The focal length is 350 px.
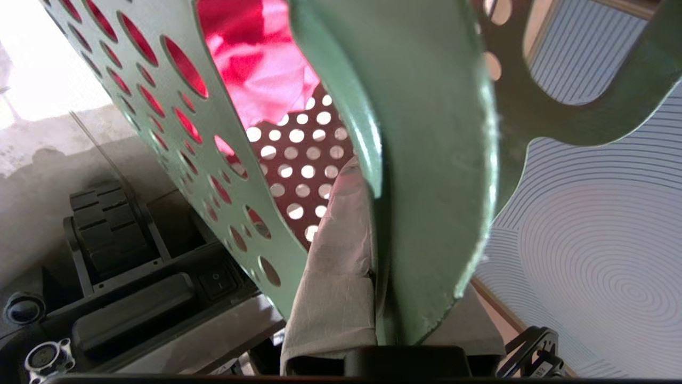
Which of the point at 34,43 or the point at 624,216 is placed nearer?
the point at 34,43

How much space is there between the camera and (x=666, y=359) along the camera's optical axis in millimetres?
643

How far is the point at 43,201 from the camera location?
41.5 centimetres

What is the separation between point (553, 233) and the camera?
0.70m

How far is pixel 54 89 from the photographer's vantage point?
36.8 cm

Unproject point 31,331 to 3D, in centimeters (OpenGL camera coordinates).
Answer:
(-25.6, -11.2, -28.7)

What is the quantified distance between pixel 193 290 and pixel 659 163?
665 millimetres

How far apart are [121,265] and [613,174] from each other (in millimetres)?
722

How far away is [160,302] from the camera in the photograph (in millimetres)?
307

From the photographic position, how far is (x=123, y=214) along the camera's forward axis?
1.239ft

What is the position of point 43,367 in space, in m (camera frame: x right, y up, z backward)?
(-0.234, -0.135, -0.273)

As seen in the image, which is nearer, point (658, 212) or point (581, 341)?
point (658, 212)

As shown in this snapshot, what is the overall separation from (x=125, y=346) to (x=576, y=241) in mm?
747

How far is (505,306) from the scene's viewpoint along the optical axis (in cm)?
89.8

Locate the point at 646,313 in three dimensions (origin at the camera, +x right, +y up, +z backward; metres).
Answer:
(0.564, -0.215, -0.633)

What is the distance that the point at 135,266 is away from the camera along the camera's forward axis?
357 millimetres

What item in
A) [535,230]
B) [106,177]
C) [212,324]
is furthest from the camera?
[535,230]

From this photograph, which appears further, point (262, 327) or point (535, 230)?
point (535, 230)

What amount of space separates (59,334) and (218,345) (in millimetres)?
135

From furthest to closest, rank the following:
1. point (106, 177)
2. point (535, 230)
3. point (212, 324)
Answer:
point (535, 230) → point (106, 177) → point (212, 324)

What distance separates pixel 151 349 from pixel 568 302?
0.81 m

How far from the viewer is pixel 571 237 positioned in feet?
2.21

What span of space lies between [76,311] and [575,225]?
2.530 feet
